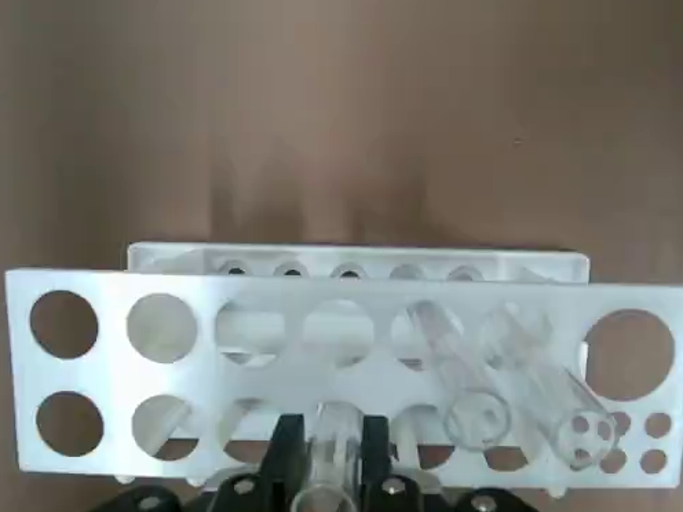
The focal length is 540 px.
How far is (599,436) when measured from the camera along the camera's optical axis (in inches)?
5.91

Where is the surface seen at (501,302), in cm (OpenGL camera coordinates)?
(5.0, -1.5, -16.5)

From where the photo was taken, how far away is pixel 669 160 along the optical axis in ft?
0.821

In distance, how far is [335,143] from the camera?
25.8cm

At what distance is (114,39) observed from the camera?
0.257 meters

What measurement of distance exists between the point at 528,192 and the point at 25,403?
22.5cm

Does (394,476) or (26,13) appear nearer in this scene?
(394,476)

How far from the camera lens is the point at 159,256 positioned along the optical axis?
0.863 ft

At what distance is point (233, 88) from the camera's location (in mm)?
257

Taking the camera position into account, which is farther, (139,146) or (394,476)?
(139,146)

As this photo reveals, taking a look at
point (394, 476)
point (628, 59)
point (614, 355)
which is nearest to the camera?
point (394, 476)

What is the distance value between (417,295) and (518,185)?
4.63 inches

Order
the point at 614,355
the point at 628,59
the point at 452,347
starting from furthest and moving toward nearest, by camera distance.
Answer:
the point at 614,355 > the point at 628,59 > the point at 452,347

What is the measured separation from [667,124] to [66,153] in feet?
0.948

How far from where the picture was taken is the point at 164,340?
178 millimetres

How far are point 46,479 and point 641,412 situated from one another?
0.292 m

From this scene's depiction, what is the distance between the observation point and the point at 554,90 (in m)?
0.249

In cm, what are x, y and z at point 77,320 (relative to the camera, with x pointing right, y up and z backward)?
(-13.4, -3.3, -27.6)

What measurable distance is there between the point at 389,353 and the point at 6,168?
0.713 feet

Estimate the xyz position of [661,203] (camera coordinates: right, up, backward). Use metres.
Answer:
(0.156, 0.026, -0.253)

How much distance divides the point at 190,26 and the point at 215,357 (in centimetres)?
16.4

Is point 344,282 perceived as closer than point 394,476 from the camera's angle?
No

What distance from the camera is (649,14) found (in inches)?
9.54
